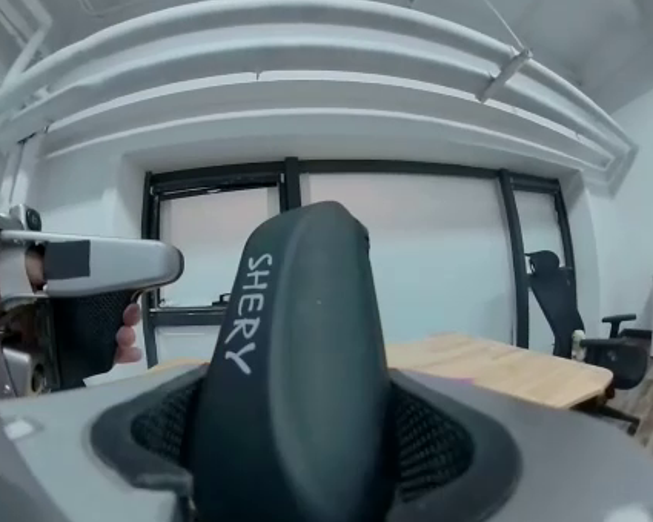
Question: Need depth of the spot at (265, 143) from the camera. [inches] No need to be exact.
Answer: 44 inches

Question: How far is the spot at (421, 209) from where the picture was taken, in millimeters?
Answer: 1552 millimeters

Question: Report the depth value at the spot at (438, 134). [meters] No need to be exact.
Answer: 1.24 meters

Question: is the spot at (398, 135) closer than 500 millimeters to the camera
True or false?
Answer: false

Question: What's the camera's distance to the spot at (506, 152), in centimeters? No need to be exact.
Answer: 137 centimeters

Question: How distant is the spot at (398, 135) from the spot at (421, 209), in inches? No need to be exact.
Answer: 22 inches

